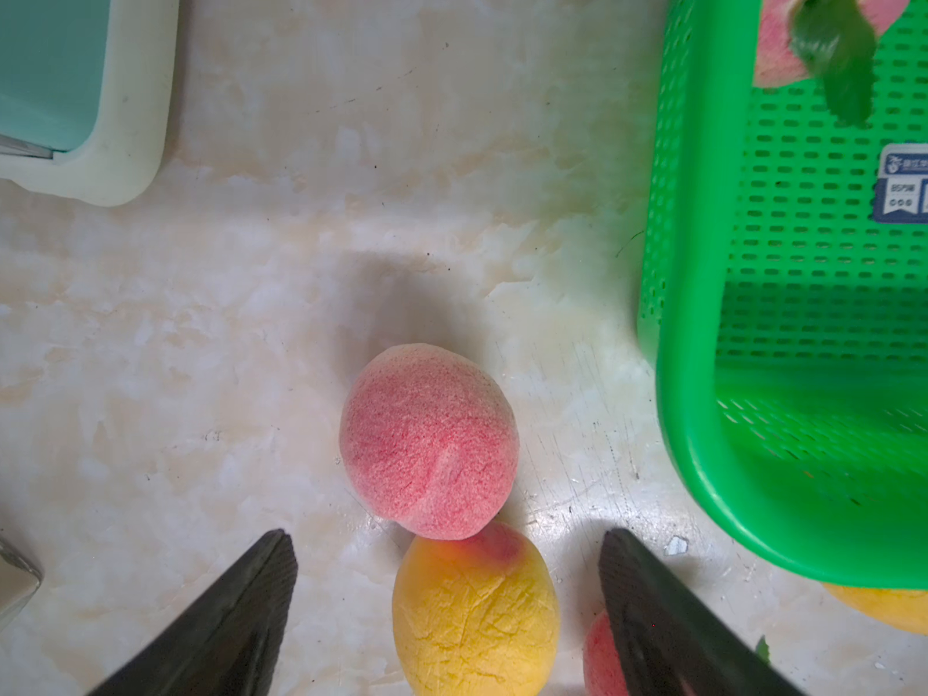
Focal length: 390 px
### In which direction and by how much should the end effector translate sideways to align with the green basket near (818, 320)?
Right by 189 mm.

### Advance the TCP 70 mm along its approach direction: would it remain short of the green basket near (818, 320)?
Yes.

